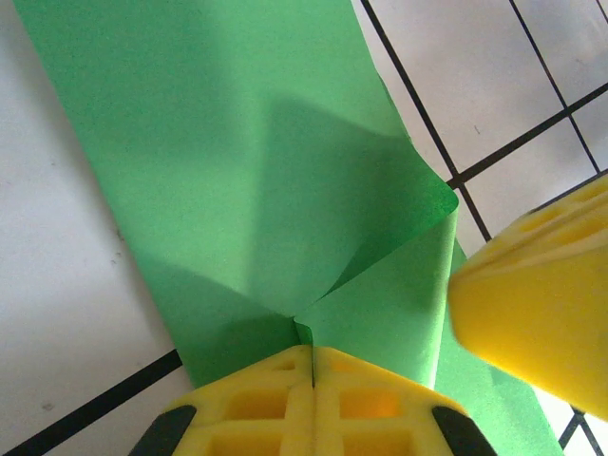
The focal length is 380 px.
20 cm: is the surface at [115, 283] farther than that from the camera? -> No.
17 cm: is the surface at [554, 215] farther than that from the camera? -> No.
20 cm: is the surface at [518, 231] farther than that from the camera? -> No.
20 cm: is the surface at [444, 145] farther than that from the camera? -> No.
